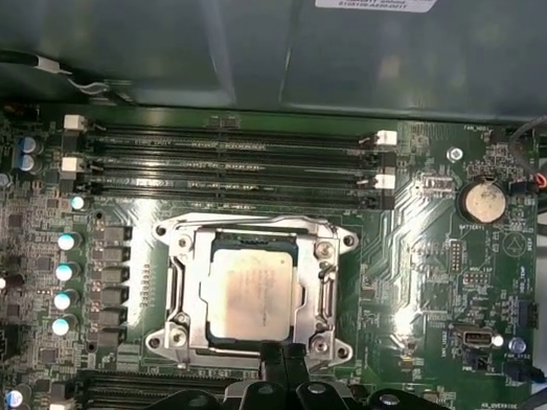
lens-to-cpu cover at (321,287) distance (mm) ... 203
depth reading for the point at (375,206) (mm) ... 200
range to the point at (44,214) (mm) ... 204
